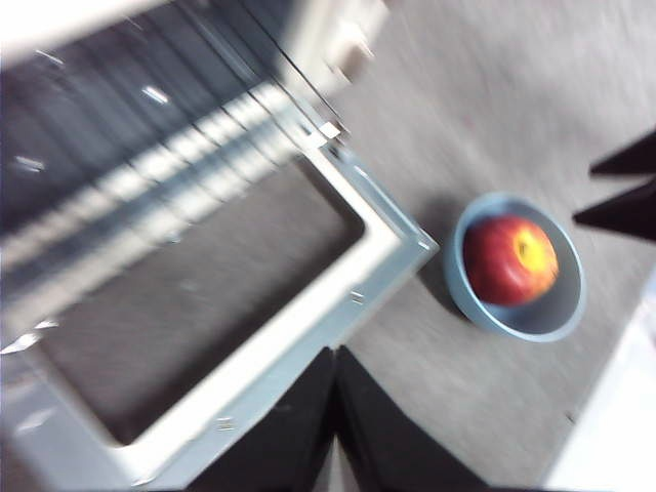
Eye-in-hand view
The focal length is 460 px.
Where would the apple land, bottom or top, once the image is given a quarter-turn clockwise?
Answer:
Bottom
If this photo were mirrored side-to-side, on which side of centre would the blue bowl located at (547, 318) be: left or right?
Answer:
Left
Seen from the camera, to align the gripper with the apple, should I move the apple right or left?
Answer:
Left
